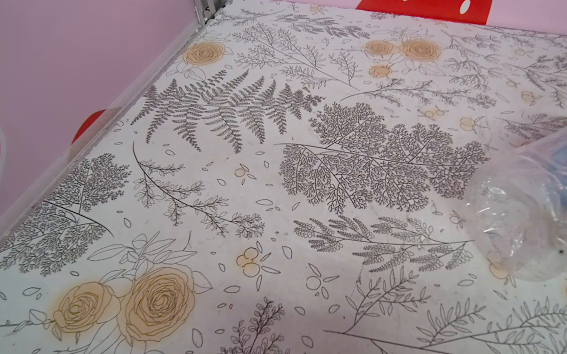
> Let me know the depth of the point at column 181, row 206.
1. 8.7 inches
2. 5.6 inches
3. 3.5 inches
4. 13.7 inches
1
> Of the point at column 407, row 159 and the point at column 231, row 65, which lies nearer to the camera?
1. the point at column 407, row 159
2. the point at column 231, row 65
1
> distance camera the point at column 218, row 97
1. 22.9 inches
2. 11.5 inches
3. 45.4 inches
2
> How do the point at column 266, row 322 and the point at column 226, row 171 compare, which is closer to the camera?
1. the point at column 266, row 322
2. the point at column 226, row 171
1
